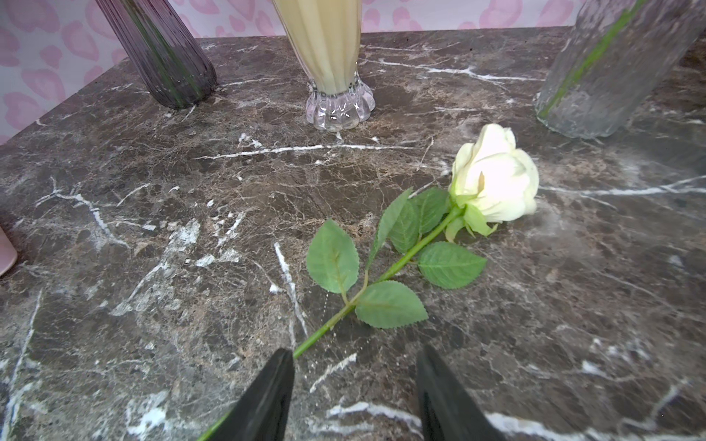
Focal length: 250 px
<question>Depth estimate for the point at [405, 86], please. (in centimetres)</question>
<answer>Maybe 34.3 cm.</answer>
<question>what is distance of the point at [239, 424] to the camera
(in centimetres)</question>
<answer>Looks like 6.1 cm.</answer>
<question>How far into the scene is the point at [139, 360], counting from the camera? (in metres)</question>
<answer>The depth is 0.194 m.</answer>
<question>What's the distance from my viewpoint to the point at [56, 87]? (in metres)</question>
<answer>Approximately 0.501 m.</answer>
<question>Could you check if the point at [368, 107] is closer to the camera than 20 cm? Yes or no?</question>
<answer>No</answer>
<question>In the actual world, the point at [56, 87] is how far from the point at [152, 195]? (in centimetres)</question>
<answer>My estimate is 47.1 cm.</answer>
